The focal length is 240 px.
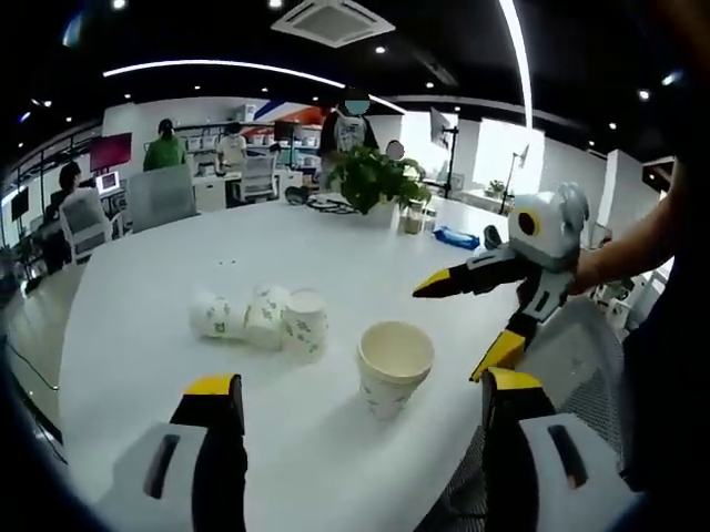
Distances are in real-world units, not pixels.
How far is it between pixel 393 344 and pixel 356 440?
4.74 inches

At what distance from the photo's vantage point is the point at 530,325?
15.2 cm

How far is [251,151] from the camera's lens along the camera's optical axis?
14.348 ft

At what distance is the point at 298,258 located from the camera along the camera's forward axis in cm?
58.6

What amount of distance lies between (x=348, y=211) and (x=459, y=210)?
882 millimetres

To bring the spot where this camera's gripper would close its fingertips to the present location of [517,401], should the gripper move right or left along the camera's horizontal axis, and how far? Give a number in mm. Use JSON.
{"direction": "right", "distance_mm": 66}

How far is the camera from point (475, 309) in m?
0.449

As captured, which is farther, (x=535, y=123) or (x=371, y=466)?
(x=535, y=123)

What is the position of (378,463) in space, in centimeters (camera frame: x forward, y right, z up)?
(17.9, 1.9, -20.7)

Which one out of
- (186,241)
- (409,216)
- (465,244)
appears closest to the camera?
(186,241)

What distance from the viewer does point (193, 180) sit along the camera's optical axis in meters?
2.274

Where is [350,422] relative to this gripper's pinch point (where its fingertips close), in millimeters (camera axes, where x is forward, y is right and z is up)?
(101, -10, -130)

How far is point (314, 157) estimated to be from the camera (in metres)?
5.582

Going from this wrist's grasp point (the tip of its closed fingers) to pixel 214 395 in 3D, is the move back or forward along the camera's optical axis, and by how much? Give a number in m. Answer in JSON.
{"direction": "back", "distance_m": 0.055}

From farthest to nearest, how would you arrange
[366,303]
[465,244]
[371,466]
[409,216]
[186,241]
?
[409,216]
[465,244]
[186,241]
[366,303]
[371,466]

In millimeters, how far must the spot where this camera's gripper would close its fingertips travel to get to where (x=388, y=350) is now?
106

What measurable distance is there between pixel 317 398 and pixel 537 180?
5.961 meters

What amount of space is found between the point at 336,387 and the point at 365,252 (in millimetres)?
446

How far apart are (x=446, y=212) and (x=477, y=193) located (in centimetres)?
292.5

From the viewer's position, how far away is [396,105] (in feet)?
17.471

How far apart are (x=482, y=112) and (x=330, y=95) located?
4.029 metres

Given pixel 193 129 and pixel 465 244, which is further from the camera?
pixel 193 129

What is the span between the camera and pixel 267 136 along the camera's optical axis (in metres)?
4.770

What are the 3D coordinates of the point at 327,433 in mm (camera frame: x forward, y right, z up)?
(209, -36, -186)

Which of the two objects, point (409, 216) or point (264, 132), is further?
point (264, 132)

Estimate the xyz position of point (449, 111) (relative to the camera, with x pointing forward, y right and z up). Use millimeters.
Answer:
(4762, 2290, 3960)

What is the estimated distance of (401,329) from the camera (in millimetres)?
235
